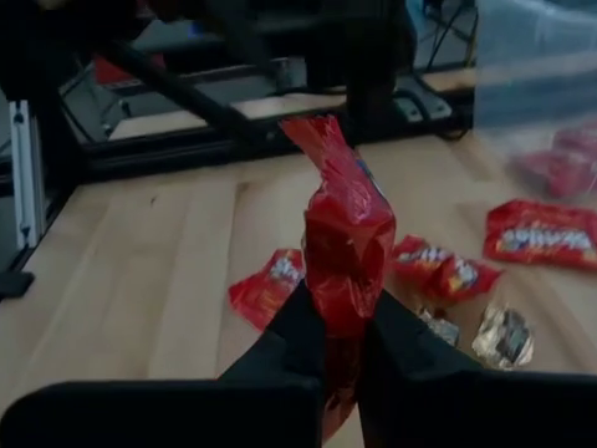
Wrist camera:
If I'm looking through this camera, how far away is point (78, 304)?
0.320 meters
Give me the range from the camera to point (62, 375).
0.269 meters
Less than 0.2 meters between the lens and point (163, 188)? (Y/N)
N
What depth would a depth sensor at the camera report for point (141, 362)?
0.270 meters
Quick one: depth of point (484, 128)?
0.429 meters
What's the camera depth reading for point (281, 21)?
0.701 meters
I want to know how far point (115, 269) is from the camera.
0.348 meters
